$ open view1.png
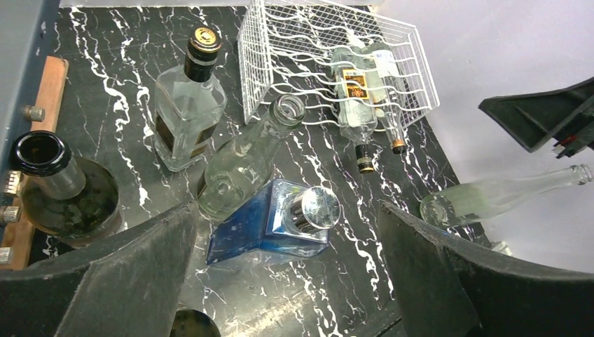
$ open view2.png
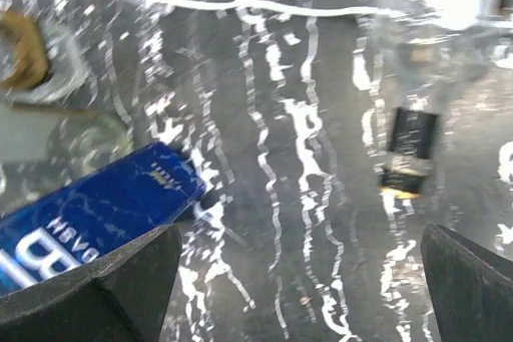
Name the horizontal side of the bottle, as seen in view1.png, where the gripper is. Right
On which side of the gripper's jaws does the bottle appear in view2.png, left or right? Right
